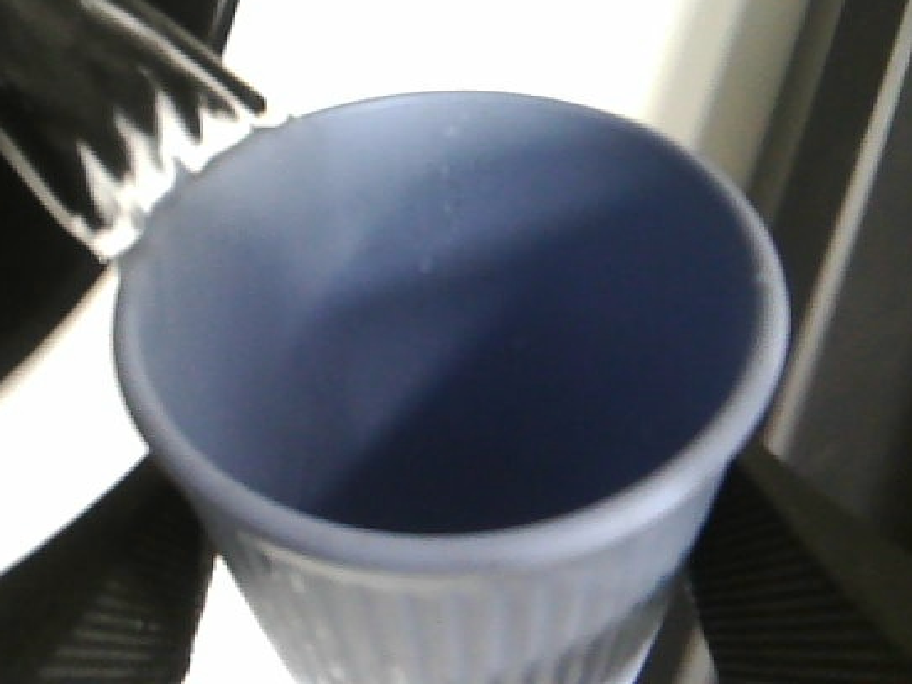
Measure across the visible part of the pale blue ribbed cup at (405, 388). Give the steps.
Physical size ≈ 7.0 cm
Opposite edges: (125, 388), (771, 388)
Apparent size = 771 - 125 = 646 px
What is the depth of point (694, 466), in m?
0.079
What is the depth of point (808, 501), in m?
0.091
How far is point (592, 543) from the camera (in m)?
0.075
